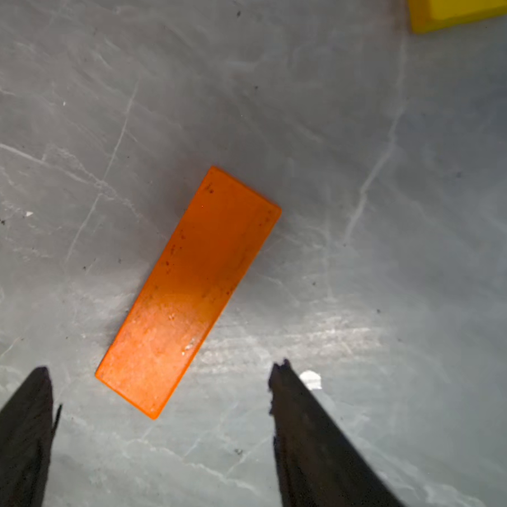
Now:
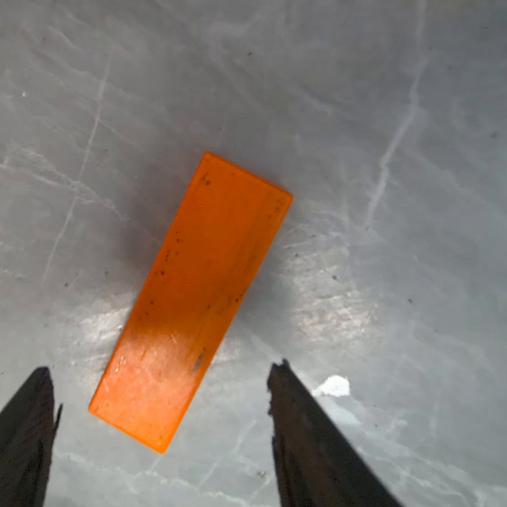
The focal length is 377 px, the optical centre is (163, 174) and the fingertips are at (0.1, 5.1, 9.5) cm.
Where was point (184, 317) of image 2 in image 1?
[182, 303]
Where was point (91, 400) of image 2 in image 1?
[97, 368]
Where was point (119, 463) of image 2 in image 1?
[116, 428]
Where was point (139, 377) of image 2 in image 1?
[140, 350]
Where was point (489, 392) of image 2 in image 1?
[444, 399]
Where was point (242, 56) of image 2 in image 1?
[249, 88]
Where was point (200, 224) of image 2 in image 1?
[202, 225]
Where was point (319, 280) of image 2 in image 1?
[301, 285]
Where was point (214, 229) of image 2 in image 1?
[213, 231]
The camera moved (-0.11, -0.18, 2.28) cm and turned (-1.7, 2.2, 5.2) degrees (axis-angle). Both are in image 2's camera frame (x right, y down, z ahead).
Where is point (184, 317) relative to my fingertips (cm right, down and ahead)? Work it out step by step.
Same point in image 1: (182, 303)
Lens distortion: small
Corrected for the turn = (182, 303) rotated by (1.7, -2.2, -5.2) degrees = (178, 289)
Shift in y = 289 - 317 = -28 px
Pixels from centre = 289 - 174 = 115 px
Depth = (focal length * move down - pixels from centre * move ahead) / shift = (377 * (-0.18) - 115 * 2.28) / (-28) = (-67.86 - 262.2) / (-28) = -330.06 / (-28) = 11.8 cm
Right of the camera: about 0.7 cm
Down from the camera: about 4.2 cm
From the fingertips = (right, down, depth) - fingertips = (0.7, 4.2, 11.8) - (0.1, 5.1, 9.5) = (0.6, -0.9, 2.3) cm
Is that point where the fingertips would close? no
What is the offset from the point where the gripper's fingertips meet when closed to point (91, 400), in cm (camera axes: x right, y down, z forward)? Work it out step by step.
Same point in image 1: (97, 368)
Lens distortion: small
Corrected for the turn = (97, 368) rotated by (1.7, -2.2, -5.2) degrees = (100, 361)
Shift in y = 361 - 400 = -39 px
Pixels from centre = 361 - 174 = 187 px
Depth = (focal length * move down - pixels from centre * move ahead) / shift = (377 * (-0.18) - 187 * 2.28) / (-39) = (-67.86 - 426.36) / (-39) = -494.22 / (-39) = 12.7 cm
Right of the camera: about -2.4 cm
Down from the camera: about 7.1 cm
From the fingertips = (right, down, depth) - fingertips = (-2.4, 7.1, 12.7) - (0.1, 5.1, 9.5) = (-2.5, 2.0, 3.2) cm
Is that point where the fingertips would close? no
